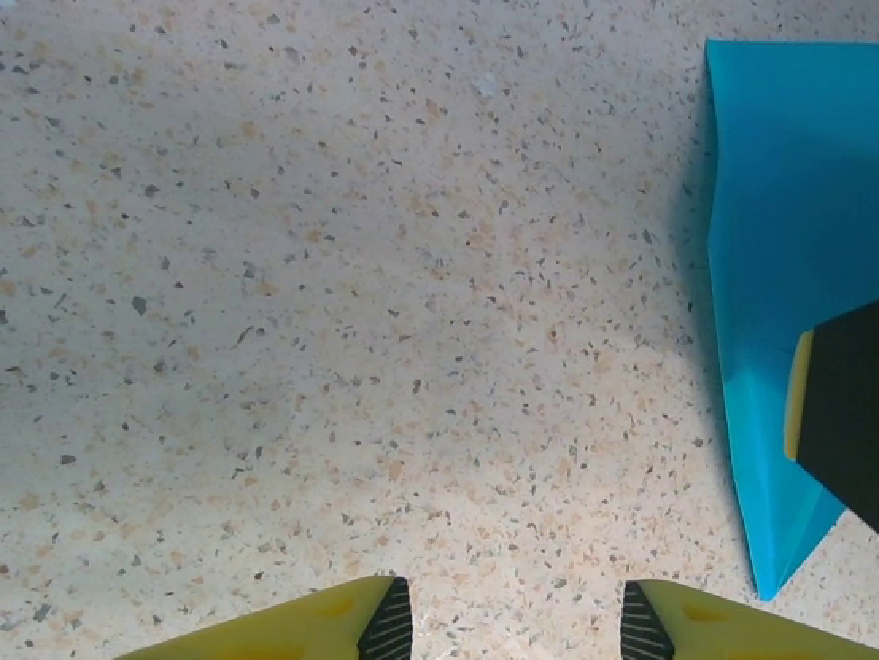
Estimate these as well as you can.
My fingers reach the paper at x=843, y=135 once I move 4.7 inches right, 2.0 inches up and 6.9 inches forward.
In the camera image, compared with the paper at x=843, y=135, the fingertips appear lower.
